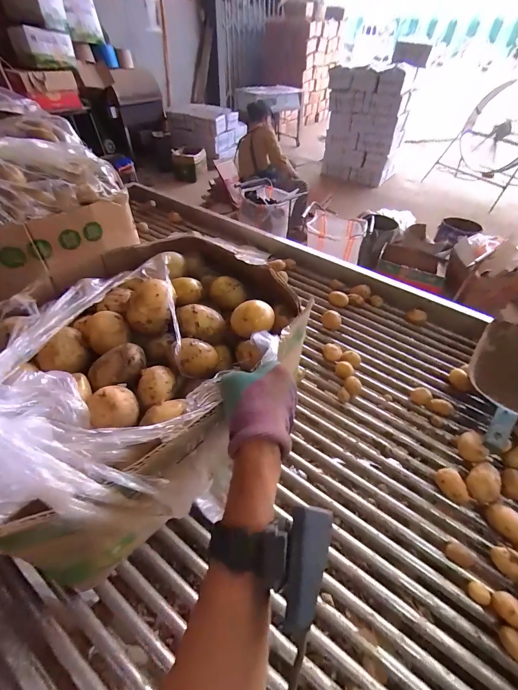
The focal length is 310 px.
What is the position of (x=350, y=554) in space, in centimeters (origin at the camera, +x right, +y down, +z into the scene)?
(13.7, 31.3, 45.8)

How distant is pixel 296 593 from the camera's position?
0.198 m

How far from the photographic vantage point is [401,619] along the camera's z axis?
1.357 feet

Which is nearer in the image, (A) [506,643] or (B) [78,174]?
(A) [506,643]

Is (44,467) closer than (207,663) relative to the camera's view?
No

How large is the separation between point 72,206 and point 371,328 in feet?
2.296

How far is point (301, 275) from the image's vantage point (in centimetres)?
95.4

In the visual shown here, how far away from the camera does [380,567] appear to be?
453 millimetres

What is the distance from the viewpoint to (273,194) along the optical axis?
1736 millimetres

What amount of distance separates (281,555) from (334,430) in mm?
412

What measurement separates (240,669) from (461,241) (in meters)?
2.719

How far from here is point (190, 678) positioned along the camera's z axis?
0.196m

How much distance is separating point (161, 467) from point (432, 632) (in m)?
0.433

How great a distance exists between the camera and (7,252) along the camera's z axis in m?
0.499

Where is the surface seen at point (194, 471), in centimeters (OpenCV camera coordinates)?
(-6.2, 12.2, 29.7)

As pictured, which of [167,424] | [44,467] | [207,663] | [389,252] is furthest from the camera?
[389,252]

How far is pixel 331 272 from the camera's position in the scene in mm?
945

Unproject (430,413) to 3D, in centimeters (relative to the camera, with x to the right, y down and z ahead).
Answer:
(34.9, 13.9, 62.4)

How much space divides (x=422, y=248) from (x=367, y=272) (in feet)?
5.867

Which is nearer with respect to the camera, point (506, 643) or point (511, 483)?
point (506, 643)

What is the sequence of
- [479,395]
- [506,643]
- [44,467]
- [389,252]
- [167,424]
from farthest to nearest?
[389,252], [479,395], [506,643], [167,424], [44,467]

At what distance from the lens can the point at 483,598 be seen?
0.420 m

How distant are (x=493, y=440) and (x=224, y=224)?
0.948 meters
